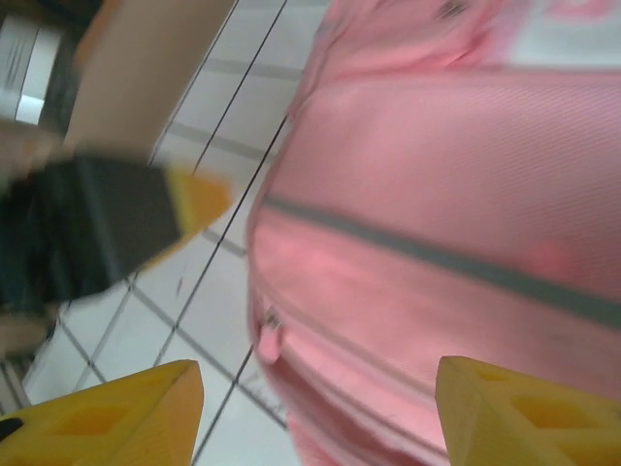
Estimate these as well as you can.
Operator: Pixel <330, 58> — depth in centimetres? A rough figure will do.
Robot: roughly 27 cm
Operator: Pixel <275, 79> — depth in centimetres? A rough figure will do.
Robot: roughly 44 cm
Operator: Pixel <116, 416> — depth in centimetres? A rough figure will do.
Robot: roughly 7 cm
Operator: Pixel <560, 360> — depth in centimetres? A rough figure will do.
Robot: roughly 14 cm
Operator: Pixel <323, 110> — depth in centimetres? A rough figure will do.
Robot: roughly 25 cm
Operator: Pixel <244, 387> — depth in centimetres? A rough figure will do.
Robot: roughly 33 cm
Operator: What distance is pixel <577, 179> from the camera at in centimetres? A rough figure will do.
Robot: roughly 15 cm
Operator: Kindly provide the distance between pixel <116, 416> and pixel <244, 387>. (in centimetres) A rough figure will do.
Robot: roughly 28 cm
